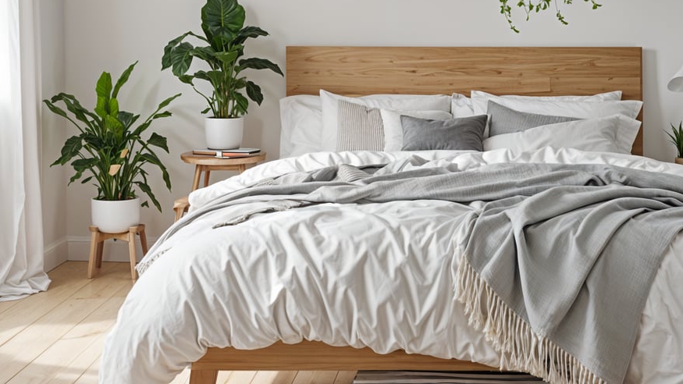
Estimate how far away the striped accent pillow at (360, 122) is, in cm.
439.5
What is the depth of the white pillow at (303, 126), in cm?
471.5
